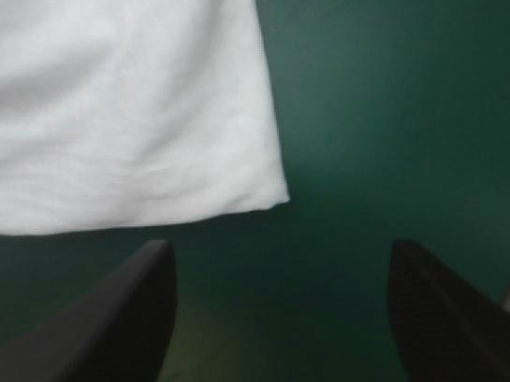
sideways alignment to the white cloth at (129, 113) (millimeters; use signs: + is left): 59
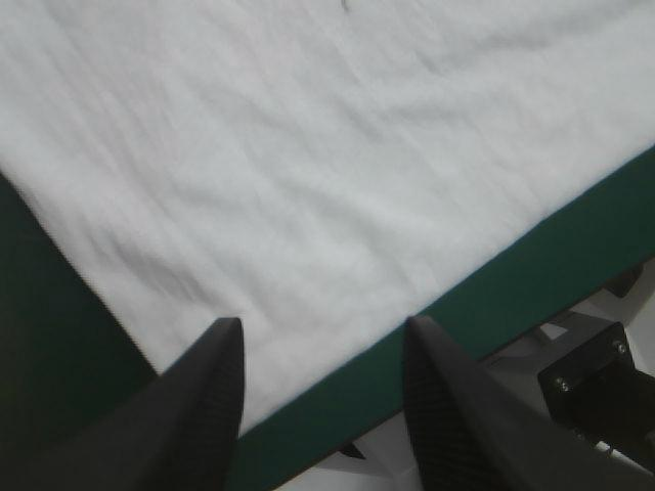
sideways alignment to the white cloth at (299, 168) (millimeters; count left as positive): 10
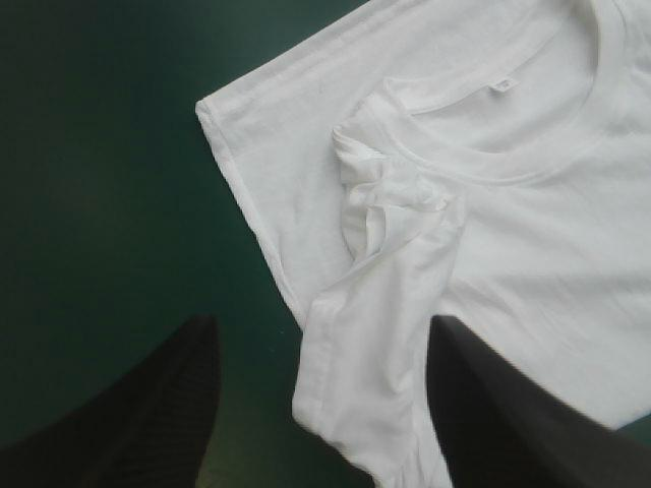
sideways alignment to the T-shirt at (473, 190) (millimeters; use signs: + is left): -102
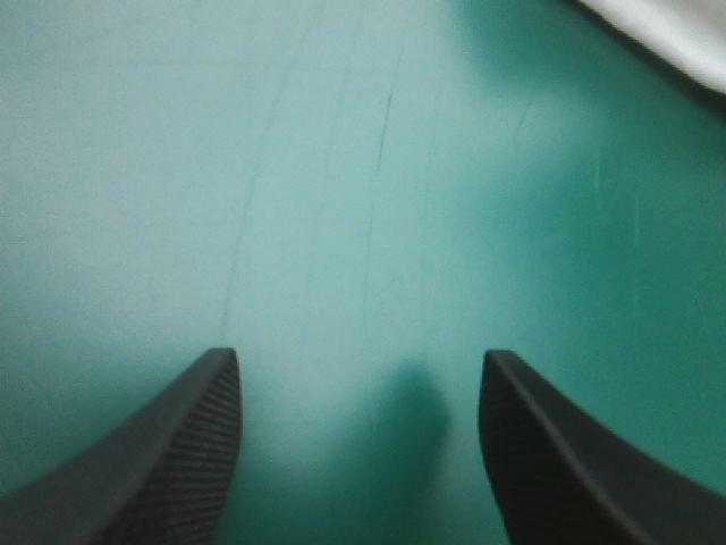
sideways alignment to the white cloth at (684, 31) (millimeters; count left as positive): -101
